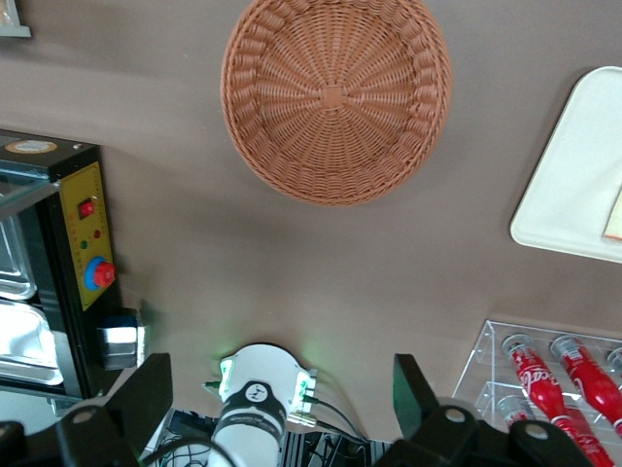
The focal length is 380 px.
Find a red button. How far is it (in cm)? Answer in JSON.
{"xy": [104, 271], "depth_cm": 63.4}
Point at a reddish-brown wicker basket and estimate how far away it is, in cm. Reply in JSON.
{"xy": [337, 85], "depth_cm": 51.6}
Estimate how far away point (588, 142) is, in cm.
52.7
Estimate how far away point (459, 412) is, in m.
0.104
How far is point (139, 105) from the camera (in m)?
0.565
